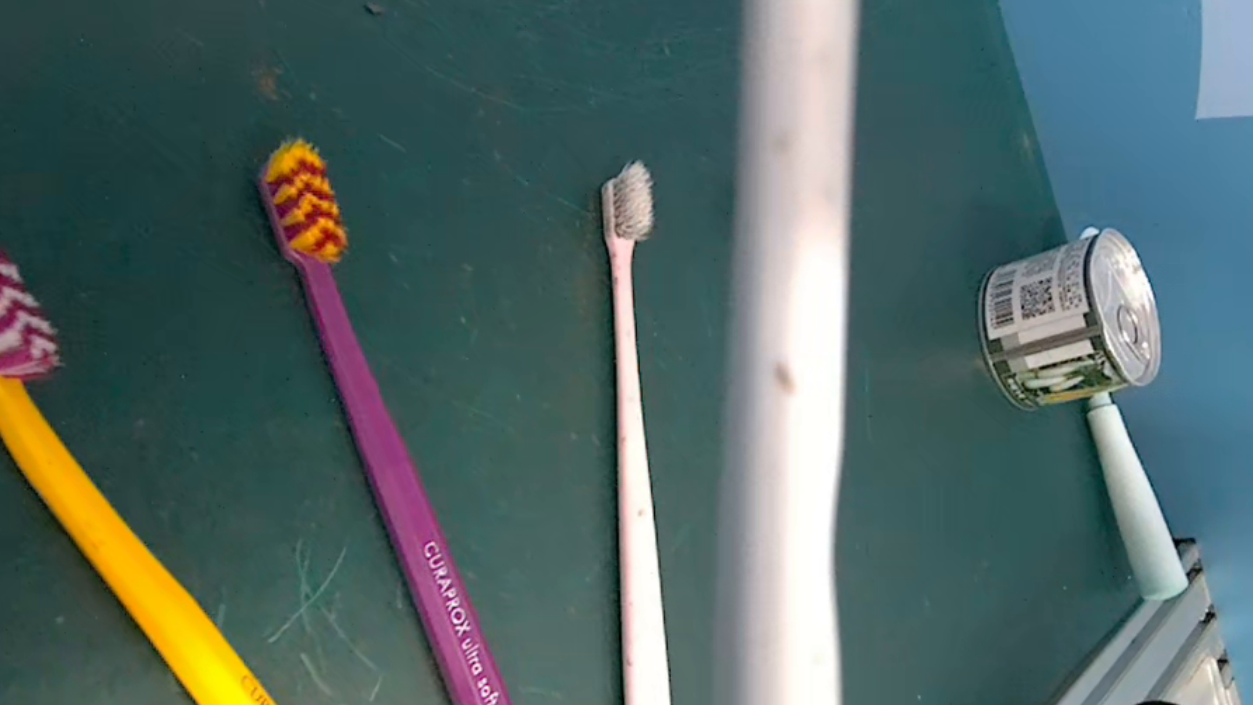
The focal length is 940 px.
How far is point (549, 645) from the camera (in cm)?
26.1
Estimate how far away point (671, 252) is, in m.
0.325
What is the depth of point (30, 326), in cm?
18.2
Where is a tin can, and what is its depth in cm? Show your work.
Pixel: (1068, 306)
Endpoints: (983, 336), (1152, 299)
Size in the image = sqrt((1152 - 983)^2 + (336 - 299)^2) = 173 px
Physical size ≈ 8.7 cm
Depth = focal length * physical size / size in the image = 940 * 8.7 / 173 = 47.3 cm
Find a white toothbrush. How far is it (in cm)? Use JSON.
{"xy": [629, 195], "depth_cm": 30.1}
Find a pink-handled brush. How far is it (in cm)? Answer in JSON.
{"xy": [292, 184], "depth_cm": 22.0}
